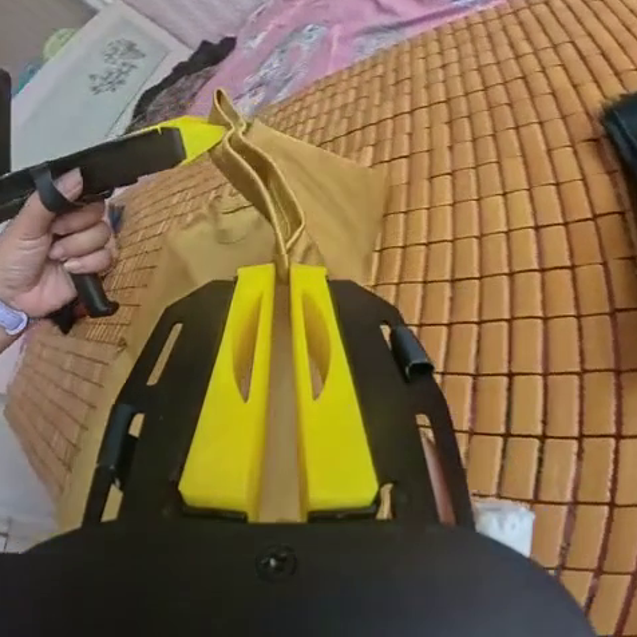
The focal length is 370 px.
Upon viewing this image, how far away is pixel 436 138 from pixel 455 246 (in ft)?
0.424

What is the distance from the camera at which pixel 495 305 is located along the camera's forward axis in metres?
0.236

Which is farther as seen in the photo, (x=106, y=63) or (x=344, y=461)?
(x=106, y=63)

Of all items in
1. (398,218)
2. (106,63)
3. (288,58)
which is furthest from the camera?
(106,63)

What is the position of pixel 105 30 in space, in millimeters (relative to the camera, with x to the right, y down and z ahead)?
(-912, -1236, 1141)

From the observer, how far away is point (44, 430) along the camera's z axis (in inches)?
23.32

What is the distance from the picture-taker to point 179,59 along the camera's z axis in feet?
4.602

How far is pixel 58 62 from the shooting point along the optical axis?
1.022 metres

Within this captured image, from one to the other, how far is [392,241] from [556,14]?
338 mm

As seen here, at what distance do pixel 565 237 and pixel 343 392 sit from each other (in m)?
0.226

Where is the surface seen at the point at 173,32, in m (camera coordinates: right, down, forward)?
(-0.675, -1.355, 1.368)

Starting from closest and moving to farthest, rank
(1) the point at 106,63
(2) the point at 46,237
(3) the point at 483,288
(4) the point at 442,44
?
(2) the point at 46,237, (3) the point at 483,288, (4) the point at 442,44, (1) the point at 106,63

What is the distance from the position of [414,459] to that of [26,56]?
2037mm

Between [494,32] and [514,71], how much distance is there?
9.5cm

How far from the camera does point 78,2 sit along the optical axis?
1.145 metres

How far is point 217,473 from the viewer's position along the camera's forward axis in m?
0.064

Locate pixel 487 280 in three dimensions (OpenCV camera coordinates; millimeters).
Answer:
(118, -24, 247)

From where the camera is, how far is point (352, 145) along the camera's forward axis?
1.303 ft

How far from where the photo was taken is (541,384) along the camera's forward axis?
0.199 metres

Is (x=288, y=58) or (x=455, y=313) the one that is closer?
(x=455, y=313)

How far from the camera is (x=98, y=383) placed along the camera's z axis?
0.520 metres

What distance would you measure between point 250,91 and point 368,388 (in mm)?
809

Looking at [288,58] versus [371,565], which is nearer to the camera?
[371,565]
